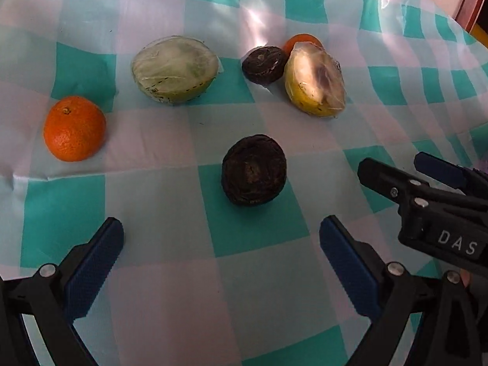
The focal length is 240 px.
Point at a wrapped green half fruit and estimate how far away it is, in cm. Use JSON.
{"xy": [175, 70], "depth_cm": 15.5}
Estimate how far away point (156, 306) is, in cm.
9.3
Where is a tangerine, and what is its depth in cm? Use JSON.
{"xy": [74, 128], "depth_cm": 11.6}
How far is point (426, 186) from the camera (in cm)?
8.5
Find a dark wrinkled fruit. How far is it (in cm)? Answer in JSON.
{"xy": [253, 175], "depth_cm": 12.5}
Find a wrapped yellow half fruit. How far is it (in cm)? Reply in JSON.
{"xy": [315, 84], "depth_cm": 17.0}
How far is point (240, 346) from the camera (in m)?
0.086
